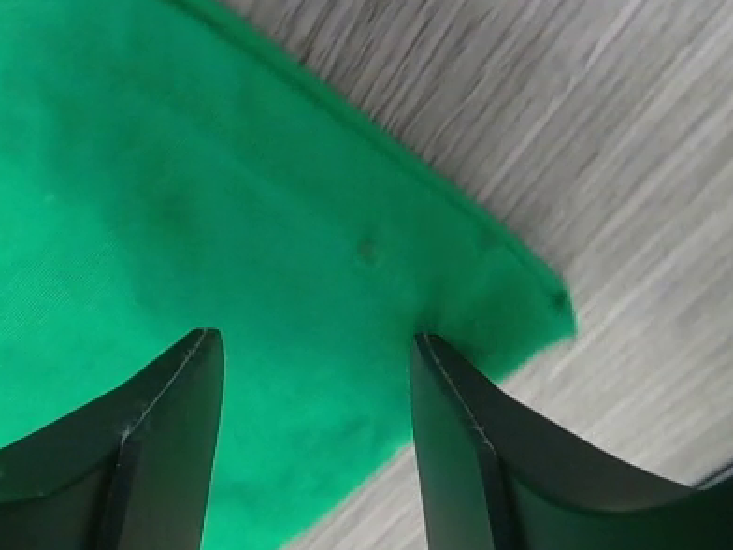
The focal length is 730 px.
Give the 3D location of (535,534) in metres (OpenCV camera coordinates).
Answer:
(0.014, 0.022, 0.063)

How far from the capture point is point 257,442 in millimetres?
180

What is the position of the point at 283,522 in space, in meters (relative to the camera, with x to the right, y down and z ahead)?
(-0.023, 0.067, 0.197)

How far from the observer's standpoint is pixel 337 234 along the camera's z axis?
5.53 inches

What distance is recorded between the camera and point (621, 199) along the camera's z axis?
130 mm

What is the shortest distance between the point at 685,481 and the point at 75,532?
145 millimetres

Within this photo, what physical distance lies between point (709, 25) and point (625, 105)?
0.016 meters

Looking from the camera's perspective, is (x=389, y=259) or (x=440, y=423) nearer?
(x=440, y=423)

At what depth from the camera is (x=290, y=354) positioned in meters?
0.161

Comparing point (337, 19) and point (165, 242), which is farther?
point (165, 242)

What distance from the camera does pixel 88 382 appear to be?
176 mm

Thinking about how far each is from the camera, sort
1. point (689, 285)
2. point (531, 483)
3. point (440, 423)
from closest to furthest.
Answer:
point (531, 483), point (440, 423), point (689, 285)

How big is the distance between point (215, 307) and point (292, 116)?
49mm

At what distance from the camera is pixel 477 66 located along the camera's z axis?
0.390 ft

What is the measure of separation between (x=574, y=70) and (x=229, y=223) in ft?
0.225

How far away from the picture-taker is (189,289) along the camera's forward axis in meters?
0.154

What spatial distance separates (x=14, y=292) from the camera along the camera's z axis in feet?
0.530

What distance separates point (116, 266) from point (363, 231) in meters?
0.054

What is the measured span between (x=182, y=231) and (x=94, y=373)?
0.172ft

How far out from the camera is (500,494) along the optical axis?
7.7cm

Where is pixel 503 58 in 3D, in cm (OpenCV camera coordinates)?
(2.2, -3.4, 11.8)

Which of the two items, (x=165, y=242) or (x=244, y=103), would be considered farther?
(x=165, y=242)

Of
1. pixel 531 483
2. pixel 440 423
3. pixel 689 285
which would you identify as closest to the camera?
pixel 531 483
